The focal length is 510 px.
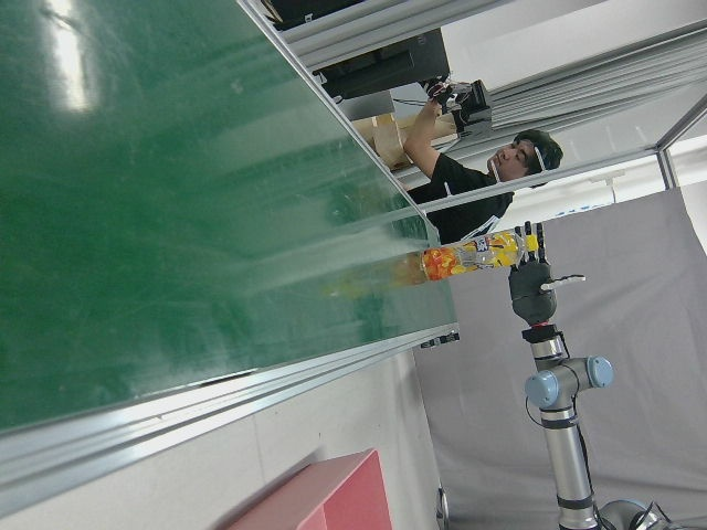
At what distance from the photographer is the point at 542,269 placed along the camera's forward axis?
1320 mm

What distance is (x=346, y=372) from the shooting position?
1.320ft

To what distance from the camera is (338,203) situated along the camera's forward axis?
49.3 cm

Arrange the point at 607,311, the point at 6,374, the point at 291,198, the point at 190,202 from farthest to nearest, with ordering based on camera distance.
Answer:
the point at 607,311
the point at 291,198
the point at 190,202
the point at 6,374

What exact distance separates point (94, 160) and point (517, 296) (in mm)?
1290

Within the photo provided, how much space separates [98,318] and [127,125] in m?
0.081

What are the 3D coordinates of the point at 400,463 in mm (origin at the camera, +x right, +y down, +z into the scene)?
(112, 493, 1262)

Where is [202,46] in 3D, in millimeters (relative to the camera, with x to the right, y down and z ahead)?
(-84, -120, 281)

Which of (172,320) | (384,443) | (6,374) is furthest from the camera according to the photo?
(384,443)

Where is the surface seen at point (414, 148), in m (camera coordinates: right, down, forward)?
(0.227, -0.443, 1.944)

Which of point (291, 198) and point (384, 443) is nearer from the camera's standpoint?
point (291, 198)

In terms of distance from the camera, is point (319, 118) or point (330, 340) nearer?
point (330, 340)

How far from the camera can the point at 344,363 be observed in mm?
404

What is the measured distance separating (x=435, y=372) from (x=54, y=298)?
64.50 inches

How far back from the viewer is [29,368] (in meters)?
0.141

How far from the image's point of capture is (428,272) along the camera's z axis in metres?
1.088

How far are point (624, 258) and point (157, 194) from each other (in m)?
1.649

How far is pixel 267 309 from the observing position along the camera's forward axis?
0.291m

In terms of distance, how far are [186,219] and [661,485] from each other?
174.3cm

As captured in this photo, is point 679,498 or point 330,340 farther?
point 679,498

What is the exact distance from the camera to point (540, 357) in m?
1.318

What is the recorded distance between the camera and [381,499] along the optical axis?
761 millimetres

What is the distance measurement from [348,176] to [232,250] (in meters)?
0.326
